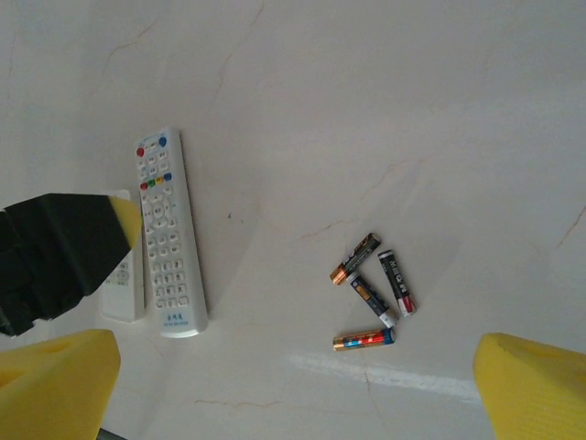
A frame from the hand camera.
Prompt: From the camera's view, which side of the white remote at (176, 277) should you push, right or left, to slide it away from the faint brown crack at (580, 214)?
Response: right

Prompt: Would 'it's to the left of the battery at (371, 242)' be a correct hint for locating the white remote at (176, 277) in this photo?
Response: yes

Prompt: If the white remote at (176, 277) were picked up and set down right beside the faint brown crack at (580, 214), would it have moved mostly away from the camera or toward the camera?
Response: toward the camera

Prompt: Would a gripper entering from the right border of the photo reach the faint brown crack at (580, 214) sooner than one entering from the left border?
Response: yes

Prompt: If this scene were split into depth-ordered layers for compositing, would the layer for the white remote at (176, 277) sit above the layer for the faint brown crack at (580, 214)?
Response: no

